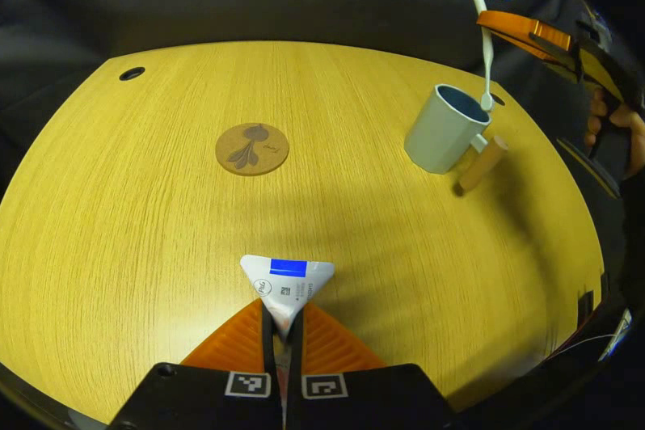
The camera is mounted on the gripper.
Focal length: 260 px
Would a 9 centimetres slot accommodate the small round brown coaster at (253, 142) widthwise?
yes
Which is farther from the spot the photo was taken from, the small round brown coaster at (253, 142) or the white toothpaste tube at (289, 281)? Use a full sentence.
For the small round brown coaster at (253, 142) versus the white toothpaste tube at (289, 281), the deeper object is the small round brown coaster.
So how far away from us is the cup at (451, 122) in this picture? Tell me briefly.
The depth of the cup at (451, 122) is 19.9 centimetres.
